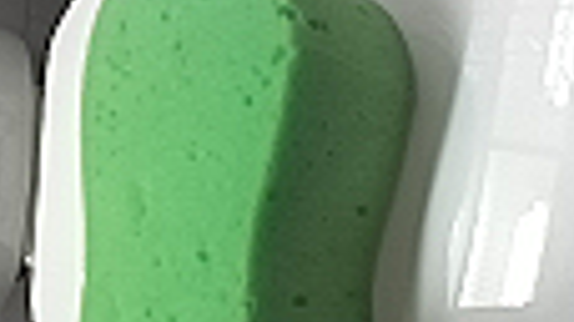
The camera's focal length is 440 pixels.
Q1. Depth order question: does the spot at pixel (395, 2) come after the spot at pixel (73, 32) going away from the camera? Return a boolean.
A1. False

Q2. Checking: how far is the spot at pixel (395, 2) from the spot at pixel (551, 208)?
A2. Approximately 8.6 cm.

Q3. So which is further, the spot at pixel (551, 208) or the spot at pixel (57, 198)?
A3. The spot at pixel (57, 198).

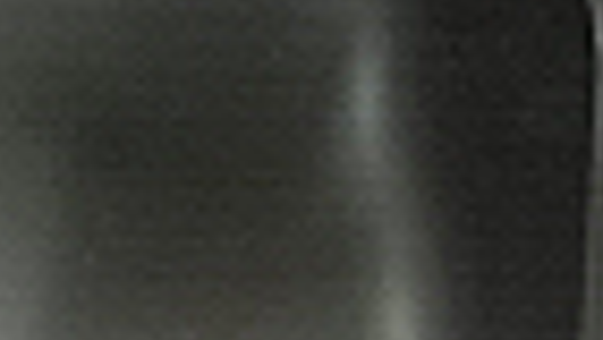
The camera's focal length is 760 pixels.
Q4. Checking: how far is the spot at pixel (471, 55) from the spot at pixel (369, 4)?
A4. Approximately 2.5 cm.

Q5. So which is further, the spot at pixel (326, 199) or the spot at pixel (21, 148)?
A5. The spot at pixel (326, 199).

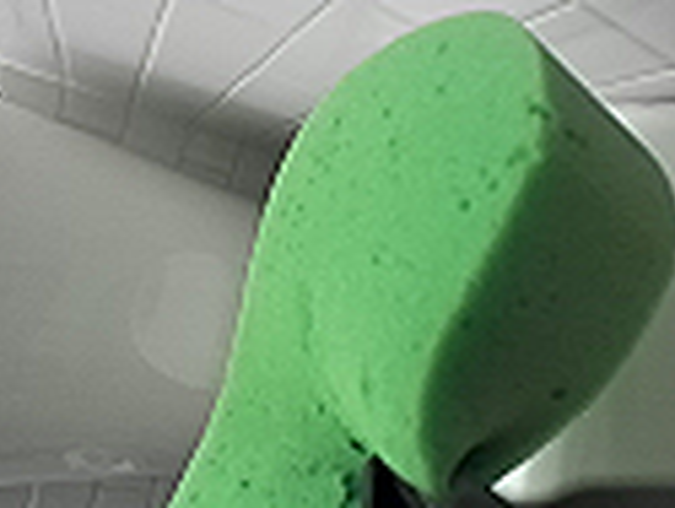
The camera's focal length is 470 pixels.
Q6. Checking: how far is the spot at pixel (137, 235) from the spot at pixel (164, 332)?
A6. Approximately 10.6 cm.

Q7. So which is further, the spot at pixel (121, 83) or the spot at pixel (175, 62)?
A7. The spot at pixel (121, 83).

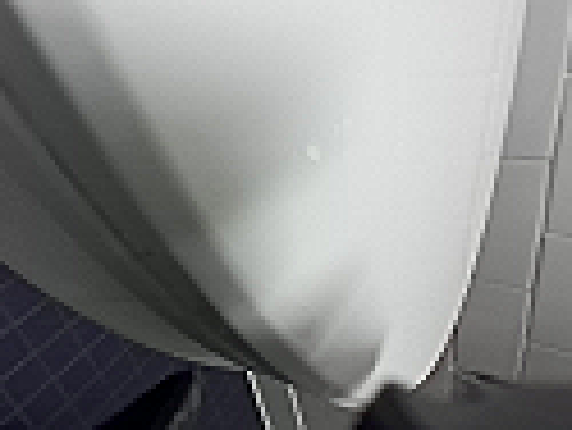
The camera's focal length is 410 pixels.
Q8. Checking: how far is the spot at pixel (560, 180) from the spot at pixel (555, 153)?
A8. Approximately 2.7 cm.

Q9. So which is further, the spot at pixel (537, 84) or the spot at pixel (469, 354)?
A9. The spot at pixel (469, 354).

